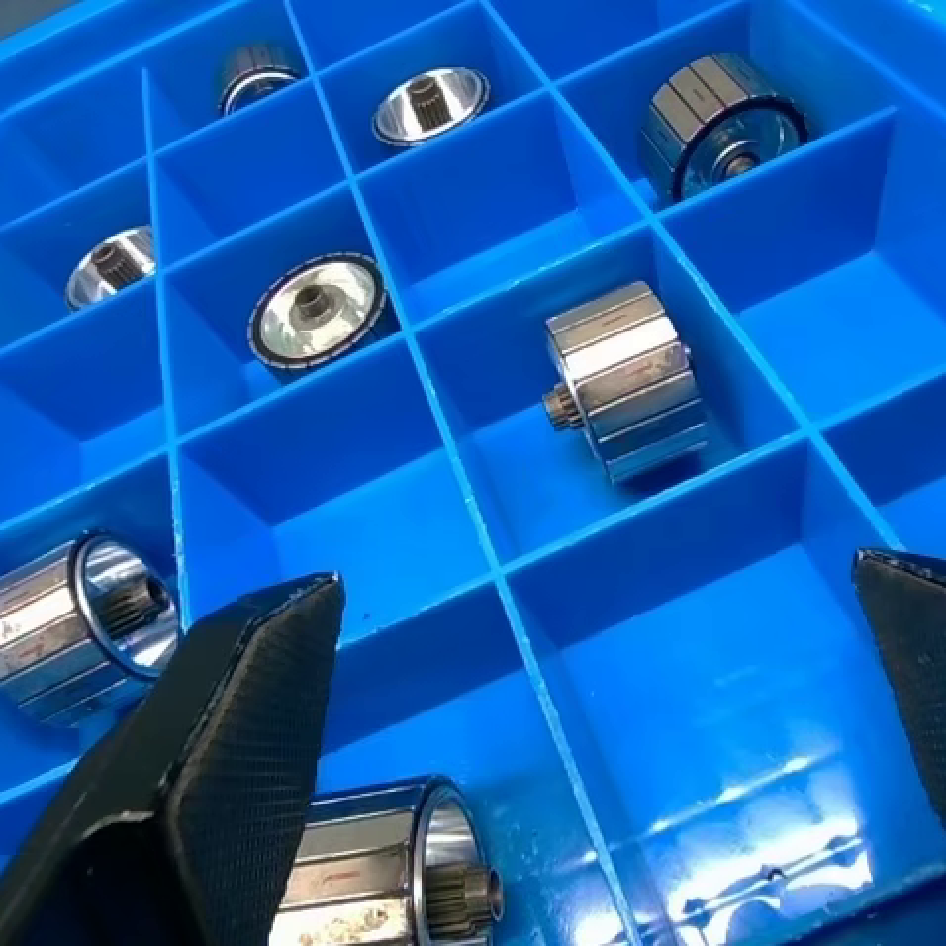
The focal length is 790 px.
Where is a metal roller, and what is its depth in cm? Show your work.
Position in the image: (76, 628)
Edge pixels: (42, 557), (116, 705)
Size in the image = √((116 - 42)² + (705 - 557)²) = 165 px
Actual size ≈ 3.1 cm
Distance = focal length · actual size / size in the image = 790 · 3.1 / 165 = 14.8 cm
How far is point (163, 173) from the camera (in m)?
0.202
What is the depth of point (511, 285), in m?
0.149
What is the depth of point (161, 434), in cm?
19.6
